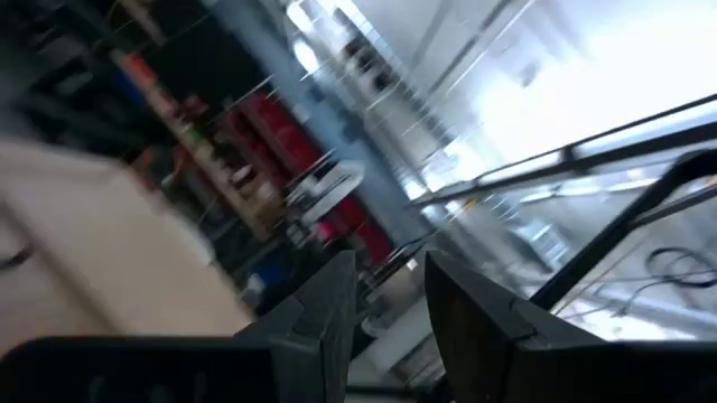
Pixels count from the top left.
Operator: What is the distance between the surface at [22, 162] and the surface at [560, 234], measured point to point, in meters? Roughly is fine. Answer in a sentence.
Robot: That's roughly 4.3 m.
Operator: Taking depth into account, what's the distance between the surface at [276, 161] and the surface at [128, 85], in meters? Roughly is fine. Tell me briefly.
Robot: roughly 1.5 m
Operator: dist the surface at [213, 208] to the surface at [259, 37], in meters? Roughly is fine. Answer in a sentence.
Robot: My estimate is 2.6 m.
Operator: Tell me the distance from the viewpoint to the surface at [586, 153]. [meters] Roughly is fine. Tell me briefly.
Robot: Around 2.0 m.
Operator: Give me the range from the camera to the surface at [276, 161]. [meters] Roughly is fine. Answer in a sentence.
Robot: The surface at [276, 161] sits about 4.0 m away.
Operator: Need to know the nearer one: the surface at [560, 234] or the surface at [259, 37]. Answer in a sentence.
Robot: That's the surface at [560, 234].
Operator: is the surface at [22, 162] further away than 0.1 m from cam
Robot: Yes
